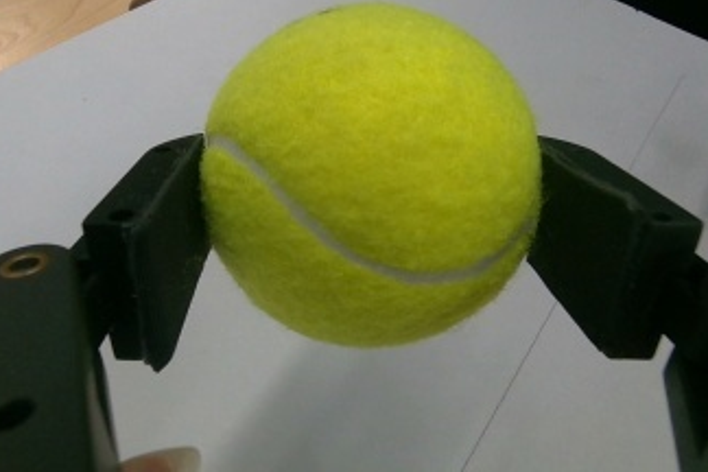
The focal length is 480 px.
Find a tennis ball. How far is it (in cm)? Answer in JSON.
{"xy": [370, 158], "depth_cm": 7.8}
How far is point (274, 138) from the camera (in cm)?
8.3
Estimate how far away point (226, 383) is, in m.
0.18
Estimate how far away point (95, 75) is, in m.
0.27
